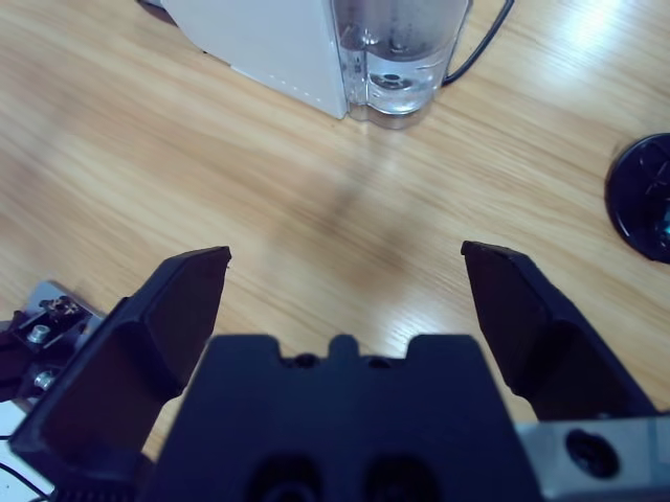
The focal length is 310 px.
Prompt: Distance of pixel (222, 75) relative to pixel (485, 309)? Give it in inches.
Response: 12.9 inches.

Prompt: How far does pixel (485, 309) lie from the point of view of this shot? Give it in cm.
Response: 10.4 centimeters.

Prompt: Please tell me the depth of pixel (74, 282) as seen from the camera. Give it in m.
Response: 0.304 meters.

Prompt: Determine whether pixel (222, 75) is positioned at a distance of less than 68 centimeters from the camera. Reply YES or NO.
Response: YES.

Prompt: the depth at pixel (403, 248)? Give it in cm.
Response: 27.3 centimeters.

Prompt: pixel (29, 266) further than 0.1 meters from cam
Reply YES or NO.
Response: YES.

